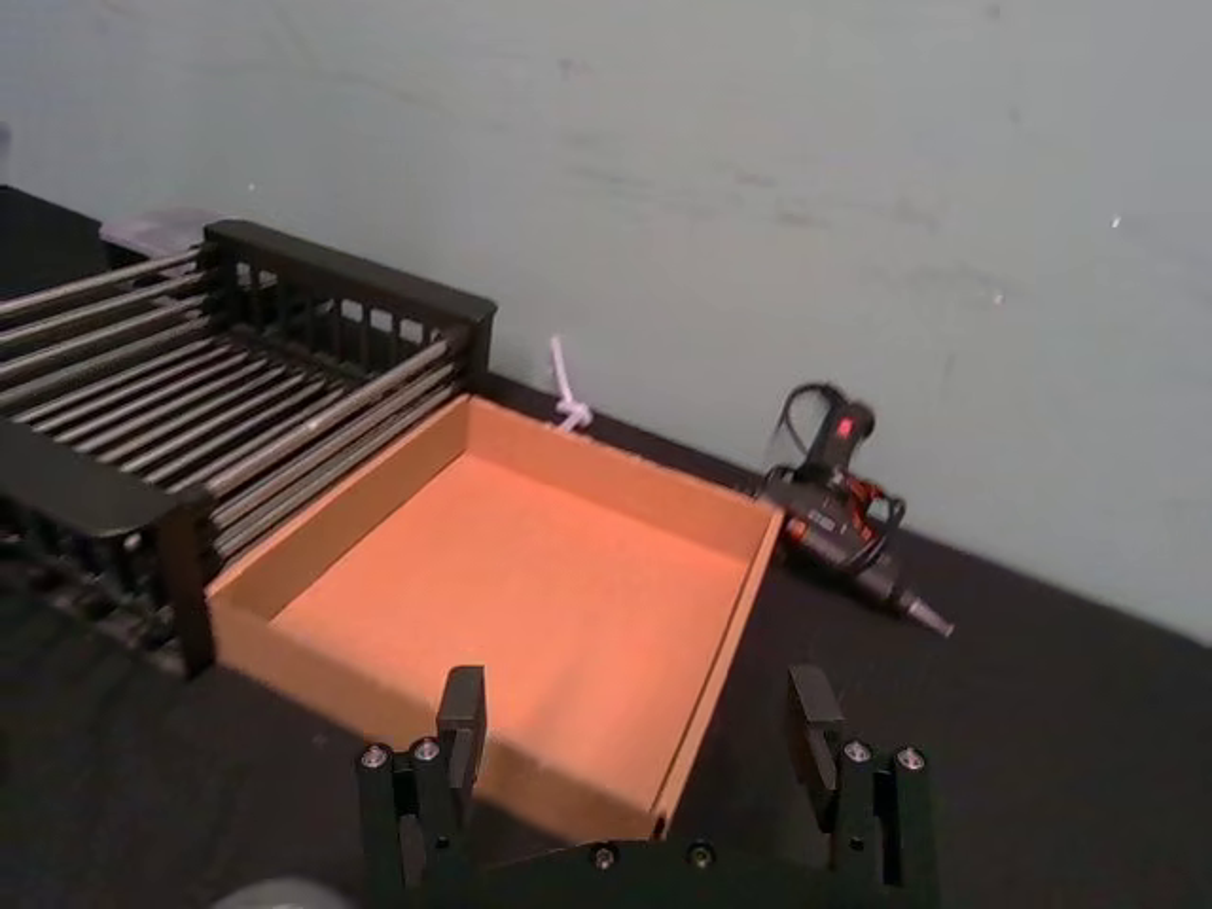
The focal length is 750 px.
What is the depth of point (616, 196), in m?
0.471
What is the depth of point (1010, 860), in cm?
29.3
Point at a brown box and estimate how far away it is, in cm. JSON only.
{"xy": [519, 548], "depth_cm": 40.4}
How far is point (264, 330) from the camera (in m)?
0.519
